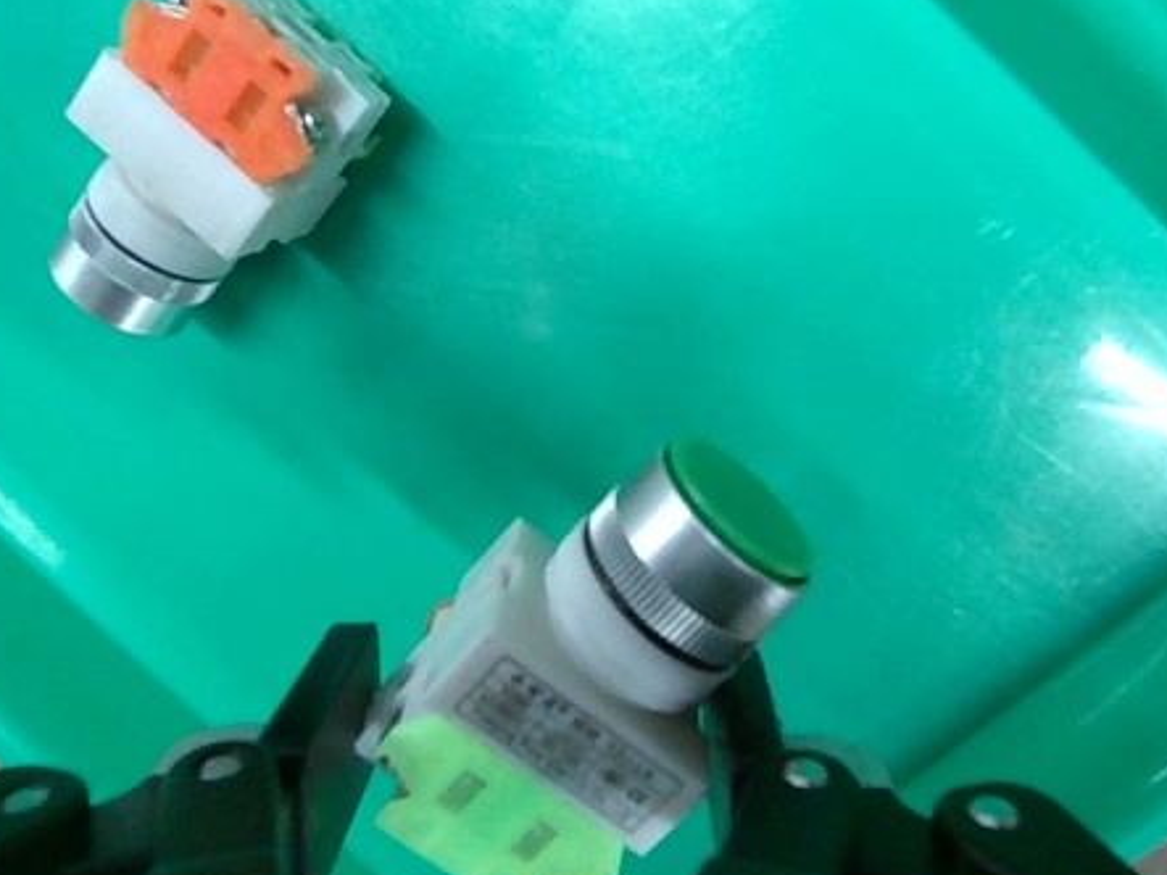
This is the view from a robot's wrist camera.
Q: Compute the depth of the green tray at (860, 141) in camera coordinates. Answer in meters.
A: Looks like 0.171 m.
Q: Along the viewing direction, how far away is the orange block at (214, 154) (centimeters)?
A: I'd estimate 15.9 cm.
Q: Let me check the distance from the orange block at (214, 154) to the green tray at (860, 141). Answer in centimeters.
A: approx 10.4 cm
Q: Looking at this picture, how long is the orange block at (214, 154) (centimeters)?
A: Around 6.3 cm, longest side.
